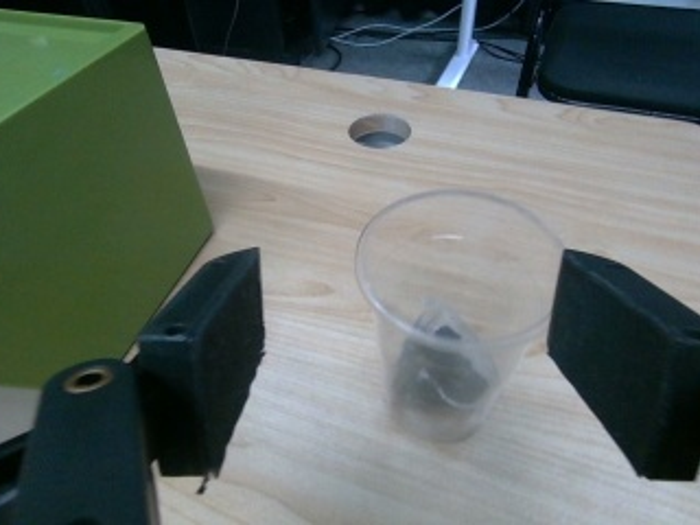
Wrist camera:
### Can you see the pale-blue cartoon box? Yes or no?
No.

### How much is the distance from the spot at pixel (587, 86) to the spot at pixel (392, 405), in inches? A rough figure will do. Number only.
29

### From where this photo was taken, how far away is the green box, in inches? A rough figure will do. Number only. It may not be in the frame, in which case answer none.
7

